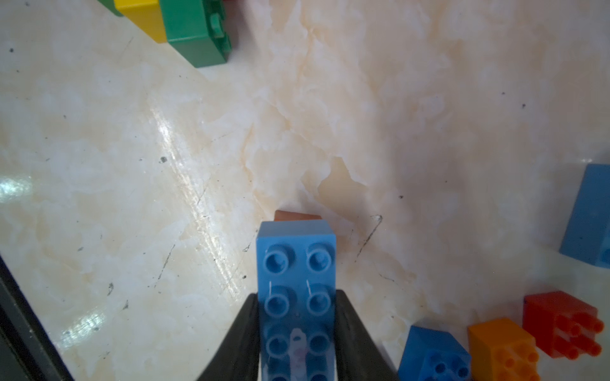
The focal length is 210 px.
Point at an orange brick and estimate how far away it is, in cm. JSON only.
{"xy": [280, 213], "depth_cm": 14.1}
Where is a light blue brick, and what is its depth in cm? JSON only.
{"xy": [295, 245], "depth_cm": 8.3}
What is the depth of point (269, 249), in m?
0.08
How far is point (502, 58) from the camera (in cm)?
13.9
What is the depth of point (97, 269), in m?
0.14
